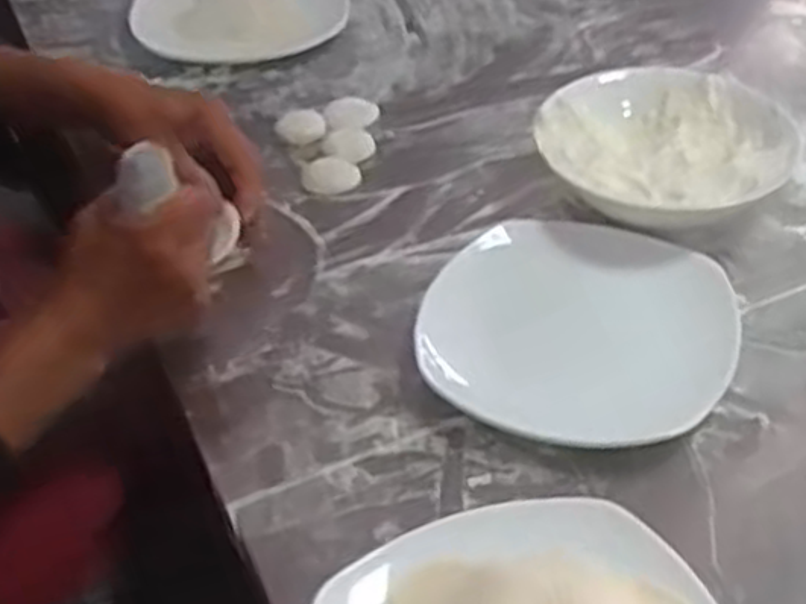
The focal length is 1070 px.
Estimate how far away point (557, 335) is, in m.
0.615
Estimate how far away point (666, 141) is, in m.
0.708
